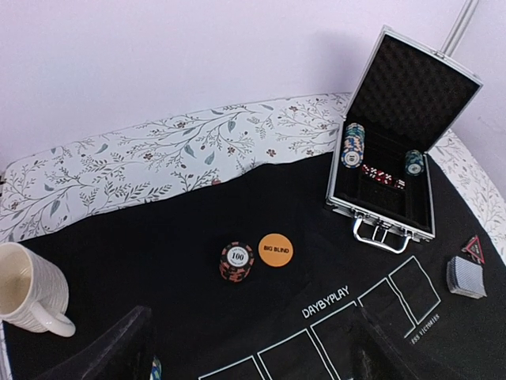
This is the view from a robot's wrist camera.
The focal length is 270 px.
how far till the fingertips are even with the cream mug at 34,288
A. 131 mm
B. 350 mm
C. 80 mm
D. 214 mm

C. 80 mm

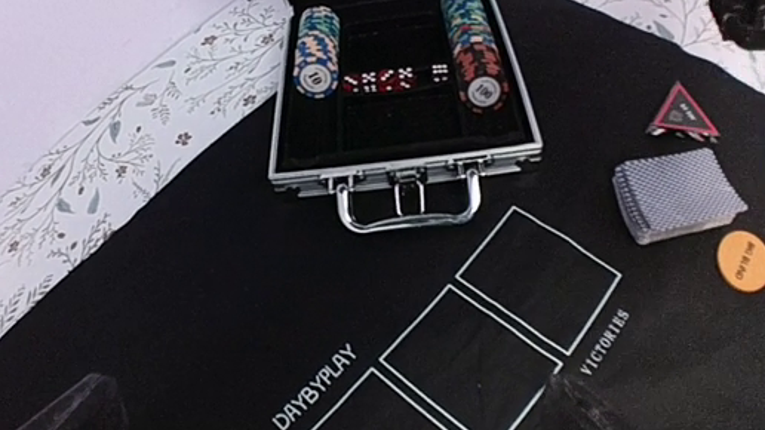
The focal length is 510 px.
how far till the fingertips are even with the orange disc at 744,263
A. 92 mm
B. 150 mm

B. 150 mm

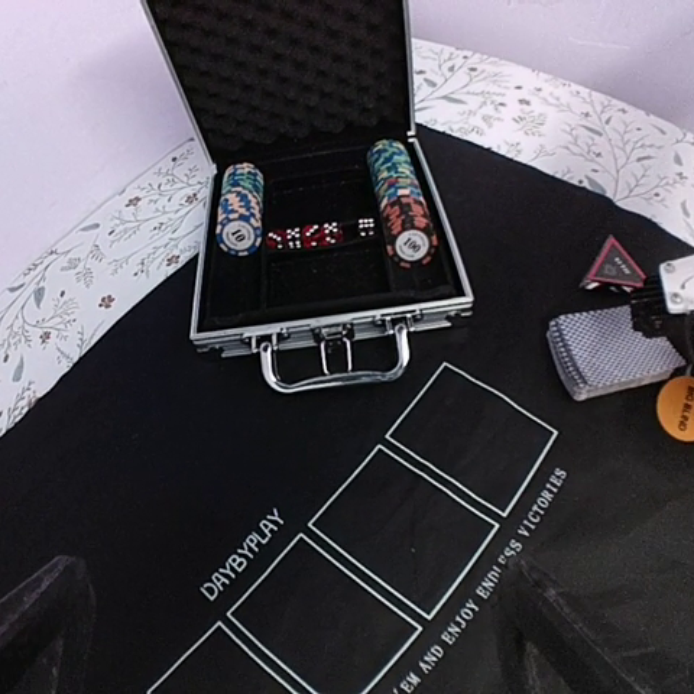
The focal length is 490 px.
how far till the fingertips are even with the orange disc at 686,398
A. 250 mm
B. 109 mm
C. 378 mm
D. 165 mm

D. 165 mm

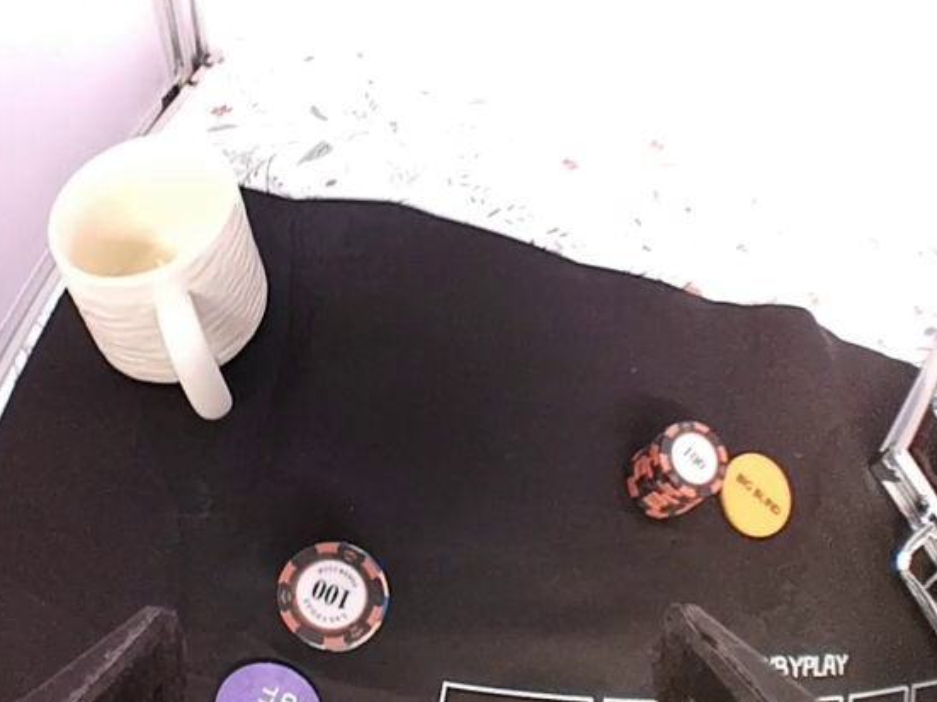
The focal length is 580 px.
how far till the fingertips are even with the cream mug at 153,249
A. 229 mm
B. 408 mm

A. 229 mm

